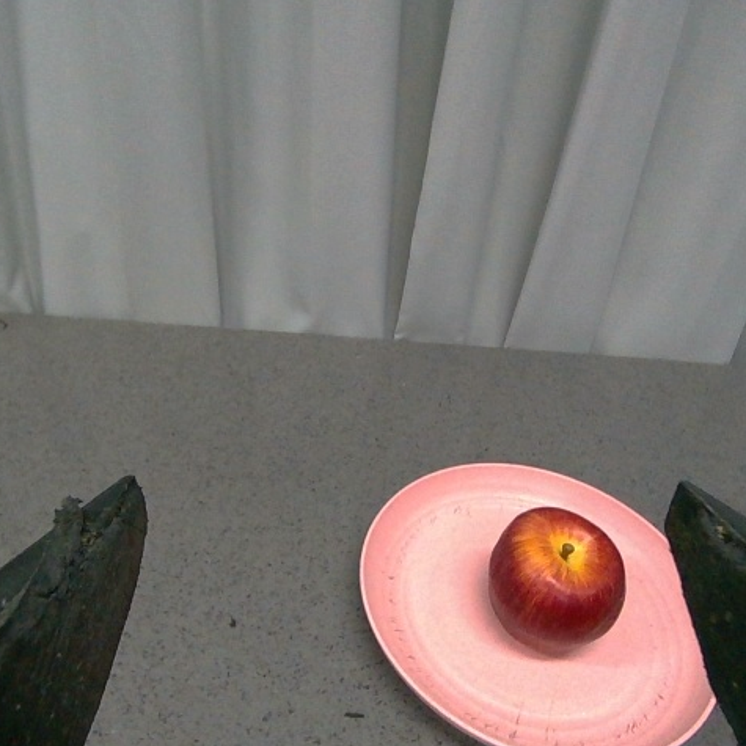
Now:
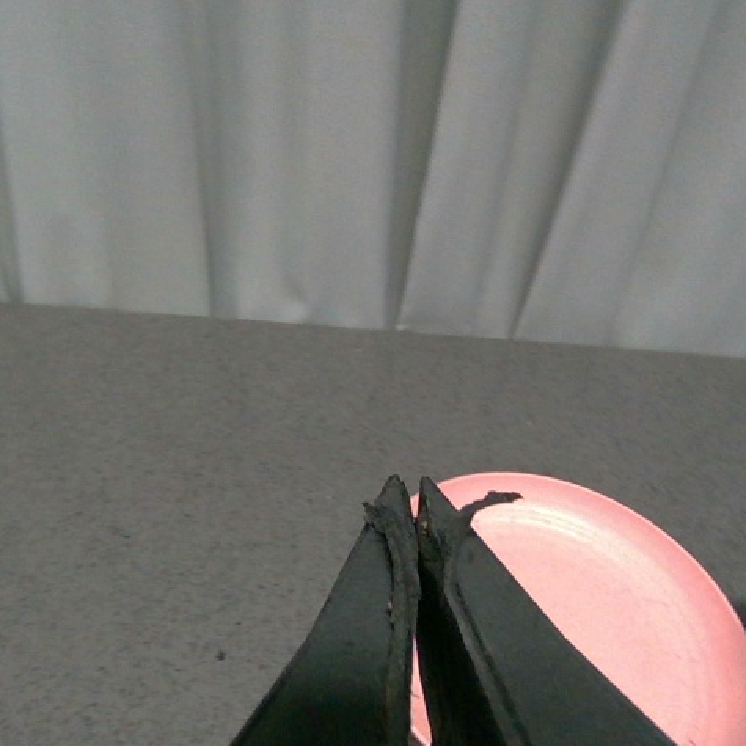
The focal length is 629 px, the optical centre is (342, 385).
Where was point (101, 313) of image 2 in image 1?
[117, 323]
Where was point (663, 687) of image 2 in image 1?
[634, 650]
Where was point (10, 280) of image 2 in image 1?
[33, 293]
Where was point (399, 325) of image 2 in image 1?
[397, 334]
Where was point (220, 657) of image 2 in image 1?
[232, 624]
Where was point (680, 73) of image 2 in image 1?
[650, 101]
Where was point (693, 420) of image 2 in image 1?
[671, 420]
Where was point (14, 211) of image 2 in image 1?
[39, 228]
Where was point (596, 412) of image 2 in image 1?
[580, 412]
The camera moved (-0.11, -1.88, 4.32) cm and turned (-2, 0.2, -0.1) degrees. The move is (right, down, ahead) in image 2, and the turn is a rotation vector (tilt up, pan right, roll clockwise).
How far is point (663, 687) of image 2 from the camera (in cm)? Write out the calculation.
Match in image 1: (634, 650)
Lens distortion: small
With the camera's turn undone = (634, 650) rotated by (2, -0.2, 0.1) degrees = (627, 625)
Shift in y = 625 - 687 = -62 px
Pixels from centre = 625 - 385 = 240 px
Depth = (focal length · move down - pixels from centre · move ahead) / shift = (629 · (-1.88) - 240 · 4.32) / (-62) = (-1182.52 - 1036.8) / (-62) = -2219.32 / (-62) = 35.8 cm
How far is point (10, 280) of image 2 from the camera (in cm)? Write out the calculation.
Match in image 1: (33, 293)
Lens distortion: small
With the camera's turn undone = (33, 293) rotated by (2, -0.2, 0.1) degrees = (29, 270)
Shift in x = 29 - 10 = 19 px
Pixels from centre = 29 - 342 = -313 px
Depth = (focal length · move right - pixels from centre · move ahead) / shift = (629 · (-0.11) - (-313) · 4.32) / 19 = (-69.19 - (-1352.16)) / 19 = 1282.97 / 19 = 67.5 cm
